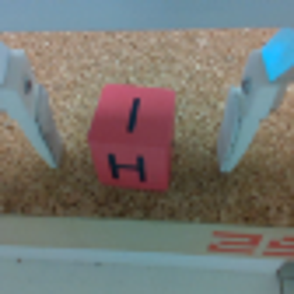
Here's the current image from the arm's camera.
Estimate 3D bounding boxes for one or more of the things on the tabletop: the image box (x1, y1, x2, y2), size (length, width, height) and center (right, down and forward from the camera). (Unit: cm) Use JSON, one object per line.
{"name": "red letter cube", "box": [88, 84, 175, 189], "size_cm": [3.6, 3.5, 3.6], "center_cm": [-0.5, -0.3, 17.6]}

